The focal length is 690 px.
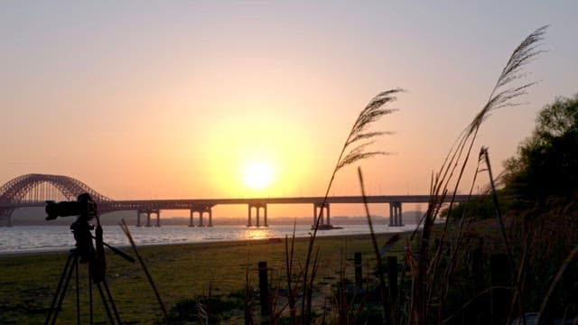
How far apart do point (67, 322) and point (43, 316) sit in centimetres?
106

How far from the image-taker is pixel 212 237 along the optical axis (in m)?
63.1

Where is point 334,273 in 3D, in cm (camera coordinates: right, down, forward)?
(93, 227, 1405)

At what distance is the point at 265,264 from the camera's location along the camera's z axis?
233 inches

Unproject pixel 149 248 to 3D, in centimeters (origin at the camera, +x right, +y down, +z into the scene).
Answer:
(-719, 444, 3553)

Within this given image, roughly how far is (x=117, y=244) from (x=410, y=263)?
49554 mm

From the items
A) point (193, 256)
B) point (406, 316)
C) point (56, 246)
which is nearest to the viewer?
point (406, 316)

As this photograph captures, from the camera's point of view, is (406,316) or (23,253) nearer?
(406,316)

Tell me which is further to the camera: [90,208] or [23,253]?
[23,253]

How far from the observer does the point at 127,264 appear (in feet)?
67.8

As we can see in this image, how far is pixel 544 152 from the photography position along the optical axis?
27.3 meters

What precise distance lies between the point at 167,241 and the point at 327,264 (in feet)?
167

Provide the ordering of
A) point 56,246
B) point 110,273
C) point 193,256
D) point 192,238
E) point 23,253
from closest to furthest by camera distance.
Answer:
1. point 110,273
2. point 193,256
3. point 23,253
4. point 56,246
5. point 192,238

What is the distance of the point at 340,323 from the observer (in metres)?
2.06

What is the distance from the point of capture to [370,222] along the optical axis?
155 centimetres

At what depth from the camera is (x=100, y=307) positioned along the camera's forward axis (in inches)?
397

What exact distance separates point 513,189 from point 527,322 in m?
1.68

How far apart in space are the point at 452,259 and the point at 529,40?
2.00 ft

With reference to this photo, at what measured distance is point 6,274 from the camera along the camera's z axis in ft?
62.0

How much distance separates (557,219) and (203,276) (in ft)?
34.8

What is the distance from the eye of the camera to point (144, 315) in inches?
358

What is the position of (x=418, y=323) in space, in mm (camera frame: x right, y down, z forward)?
(320, 398, 1702)

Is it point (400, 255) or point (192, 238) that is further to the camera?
point (192, 238)
